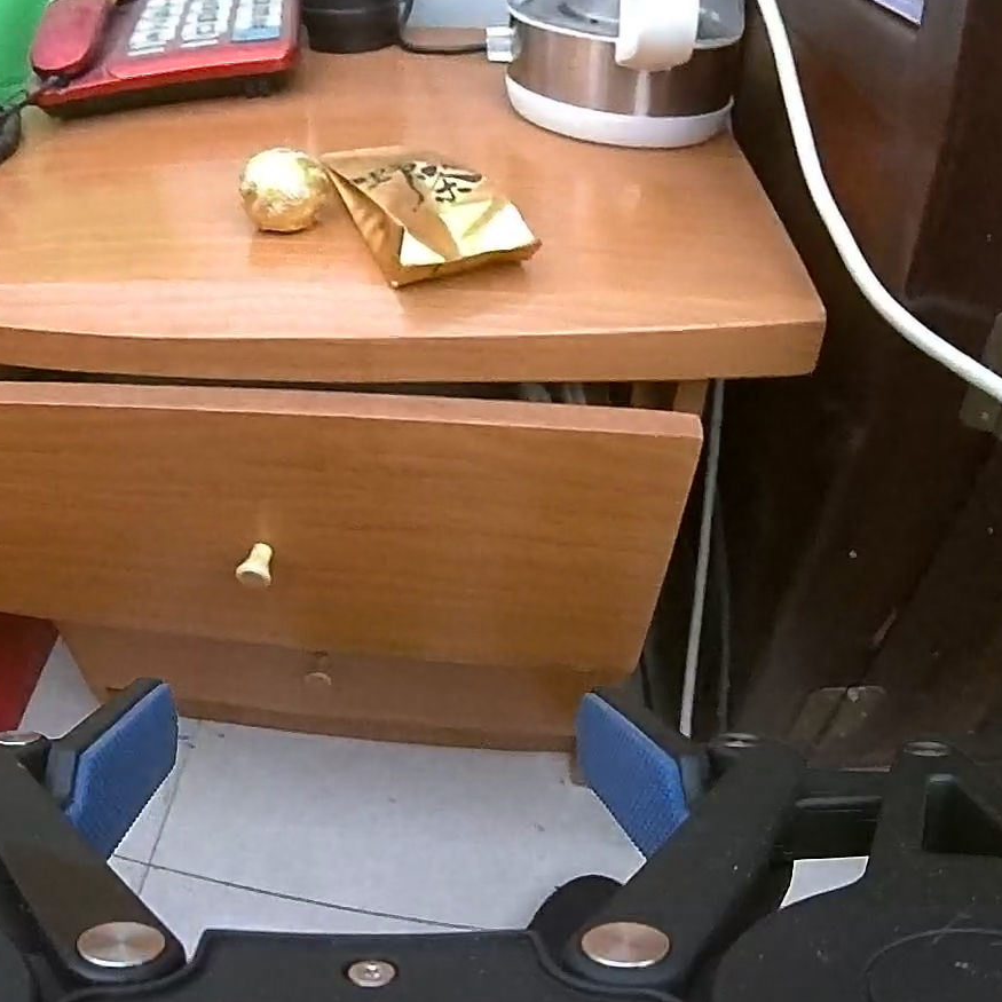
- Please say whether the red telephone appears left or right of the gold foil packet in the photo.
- Left.
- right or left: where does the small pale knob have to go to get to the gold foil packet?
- Right.
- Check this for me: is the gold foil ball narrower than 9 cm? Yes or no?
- Yes.
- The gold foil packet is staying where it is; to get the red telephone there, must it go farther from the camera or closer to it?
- Closer.
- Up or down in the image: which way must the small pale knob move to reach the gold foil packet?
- Up.
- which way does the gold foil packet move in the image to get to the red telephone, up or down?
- Up.
